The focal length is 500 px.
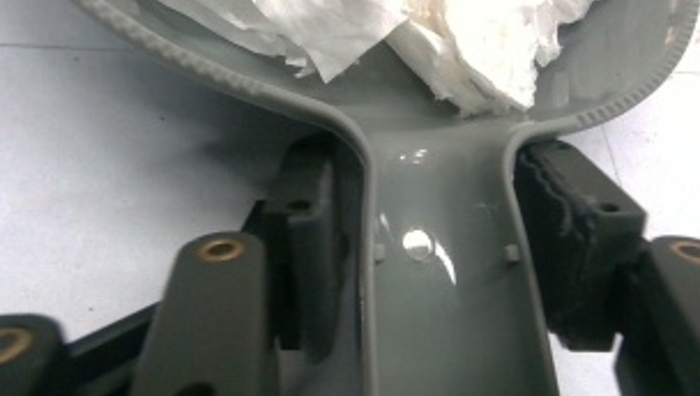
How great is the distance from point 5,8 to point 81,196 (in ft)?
0.152

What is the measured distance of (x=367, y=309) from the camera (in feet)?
0.239

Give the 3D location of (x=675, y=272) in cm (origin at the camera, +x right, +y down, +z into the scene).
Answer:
(4.2, 1.0, 6.0)

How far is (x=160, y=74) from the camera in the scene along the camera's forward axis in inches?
4.64

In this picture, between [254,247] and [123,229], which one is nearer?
[254,247]

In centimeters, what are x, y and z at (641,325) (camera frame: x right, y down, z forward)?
(3.9, 1.7, 6.2)

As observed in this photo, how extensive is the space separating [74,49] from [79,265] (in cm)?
4.8

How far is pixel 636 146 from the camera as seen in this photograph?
139 millimetres

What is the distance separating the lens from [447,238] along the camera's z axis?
0.082 meters

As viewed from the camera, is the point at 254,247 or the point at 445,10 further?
the point at 445,10

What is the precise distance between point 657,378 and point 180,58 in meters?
0.083

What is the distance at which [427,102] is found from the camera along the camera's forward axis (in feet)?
0.357

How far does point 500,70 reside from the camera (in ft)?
0.314

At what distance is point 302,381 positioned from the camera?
0.326ft

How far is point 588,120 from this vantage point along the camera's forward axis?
3.57 inches

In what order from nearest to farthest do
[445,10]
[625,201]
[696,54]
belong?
[625,201] < [445,10] < [696,54]

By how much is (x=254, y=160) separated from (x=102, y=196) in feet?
0.102

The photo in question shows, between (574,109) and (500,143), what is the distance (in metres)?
0.019

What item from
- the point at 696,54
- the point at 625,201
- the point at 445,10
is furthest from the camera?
the point at 696,54

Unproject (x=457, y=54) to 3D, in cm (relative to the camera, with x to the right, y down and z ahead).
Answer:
(2.1, -2.8, 9.6)

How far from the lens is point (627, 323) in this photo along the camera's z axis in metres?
0.066

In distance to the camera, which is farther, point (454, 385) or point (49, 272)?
point (49, 272)

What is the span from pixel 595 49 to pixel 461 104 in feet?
0.113
